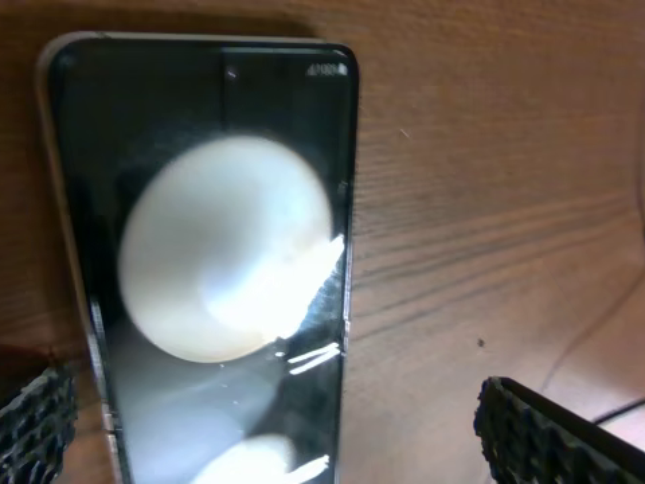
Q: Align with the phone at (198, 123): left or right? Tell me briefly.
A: Confirmed: left.
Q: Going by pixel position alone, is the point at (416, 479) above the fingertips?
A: No.
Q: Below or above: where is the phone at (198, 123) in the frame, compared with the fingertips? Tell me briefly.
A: In the frame, the phone at (198, 123) is above the fingertips.
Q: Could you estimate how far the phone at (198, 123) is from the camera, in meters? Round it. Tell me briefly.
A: Roughly 0.09 m from the viewpoint.
